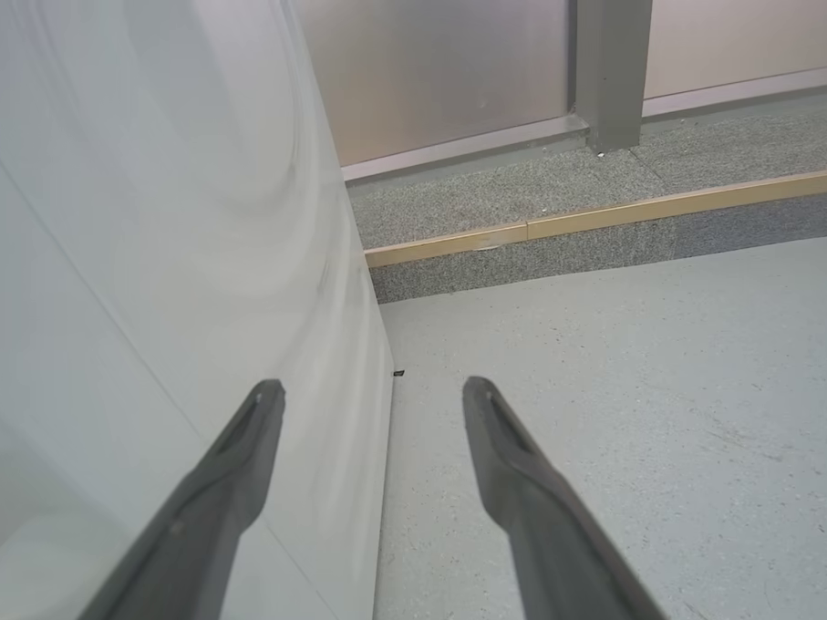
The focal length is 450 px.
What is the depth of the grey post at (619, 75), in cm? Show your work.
Real size ≈ 13.0 cm
Edges: (575, 74), (644, 76)
Size in the image = √((644 - 575)² + (76 - 74)²) = 69 px
Distance = focal length · real size / size in the image = 450 · 13.0 / 69 = 84.8 cm
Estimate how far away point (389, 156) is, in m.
1.019
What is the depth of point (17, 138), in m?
0.136
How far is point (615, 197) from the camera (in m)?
0.759
